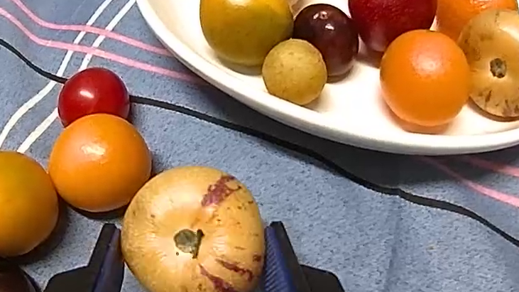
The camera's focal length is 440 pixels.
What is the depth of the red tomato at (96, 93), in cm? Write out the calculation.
Physical size: about 2.9 cm
Opposite edges: (58, 99), (126, 90)
Size in the image = sqrt((126 - 58)^2 + (99 - 90)^2) = 69 px
Distance = focal length * physical size / size in the image = 440 * 2.9 / 69 = 18.5 cm
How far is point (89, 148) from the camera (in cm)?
14.7
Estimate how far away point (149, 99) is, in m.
0.194
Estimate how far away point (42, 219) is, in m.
0.140
